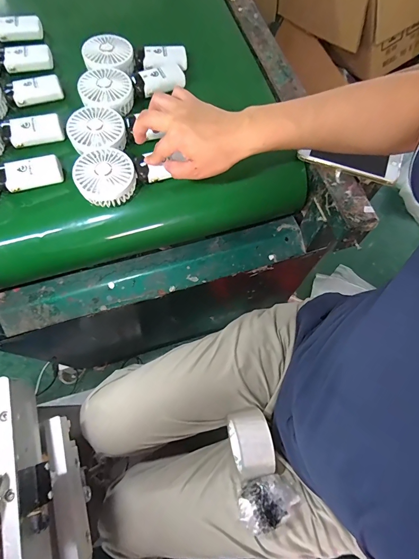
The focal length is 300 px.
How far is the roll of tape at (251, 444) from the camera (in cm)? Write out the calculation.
Opposite edges: (243, 410), (260, 477)
True size: about 10.9 cm
Size in pixels = sqrt((260 - 243)^2 + (477 - 410)^2) = 69 px
Distance from the camera = focal length * true size / size in pixels = 300 * 10.9 / 69 = 47.4 cm
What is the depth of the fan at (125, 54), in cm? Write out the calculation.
Opposite edges: (80, 49), (187, 65)
True size: about 19.8 cm
Size in pixels = sqrt((187 - 80)^2 + (65 - 49)^2) = 108 px
Distance from the camera = focal length * true size / size in pixels = 300 * 19.8 / 108 = 55.0 cm
